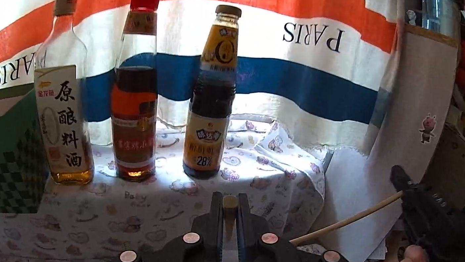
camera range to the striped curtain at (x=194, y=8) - 21cm
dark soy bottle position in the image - (x=210, y=110)
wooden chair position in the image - Not in the image
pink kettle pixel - No pink kettle in this image
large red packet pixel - Not in frame
